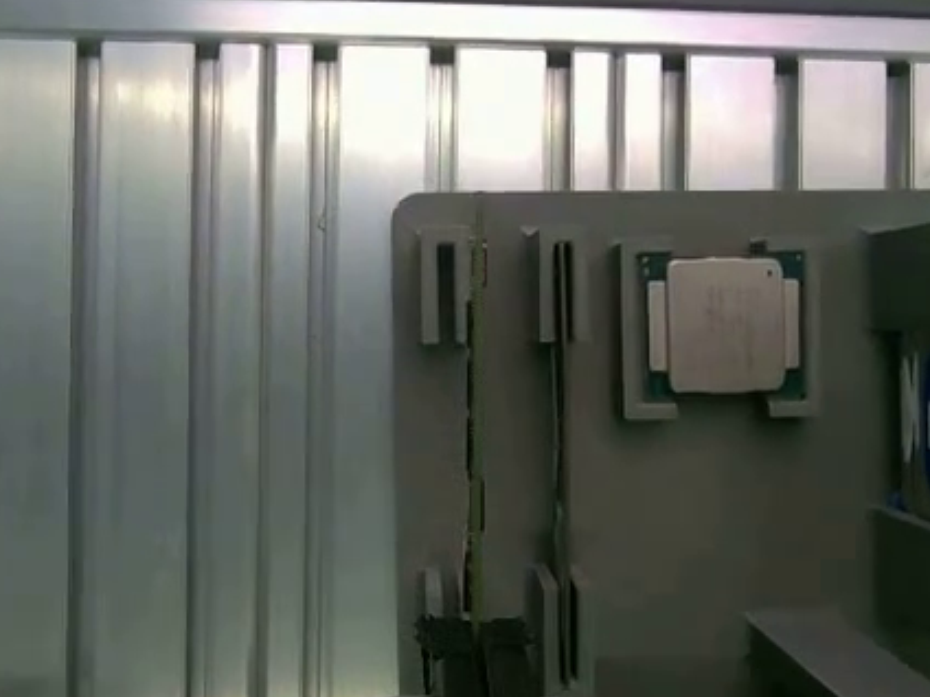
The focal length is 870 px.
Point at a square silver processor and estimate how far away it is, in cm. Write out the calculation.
Location: (729, 336)
Edge pixels: (729, 259), (729, 393)
Span in the image = 393 − 259 = 134 px
Real span ≈ 4.3 cm
Distance = focal length × real span ÷ span in the image = 870 × 4.3 ÷ 134 = 27.9 cm
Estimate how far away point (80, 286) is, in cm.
28.7
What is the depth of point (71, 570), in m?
0.285
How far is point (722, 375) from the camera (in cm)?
27.4
